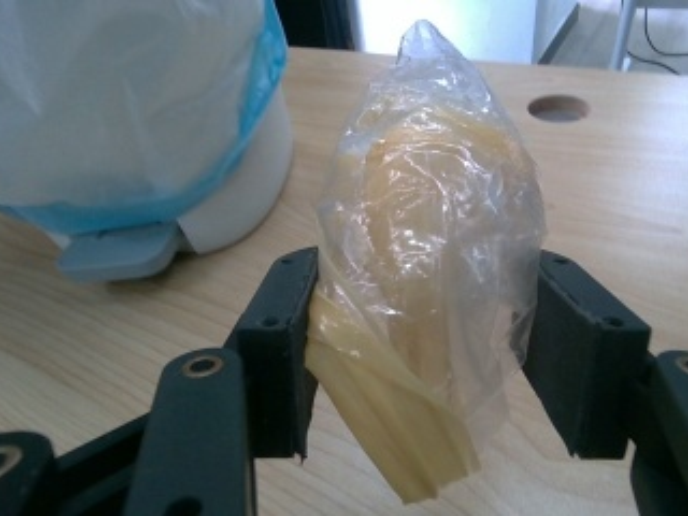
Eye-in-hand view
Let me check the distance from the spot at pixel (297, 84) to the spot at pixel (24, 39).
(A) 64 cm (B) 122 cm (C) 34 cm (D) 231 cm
C

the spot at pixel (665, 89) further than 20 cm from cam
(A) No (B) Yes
B

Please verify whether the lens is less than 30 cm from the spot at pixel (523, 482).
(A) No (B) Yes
B

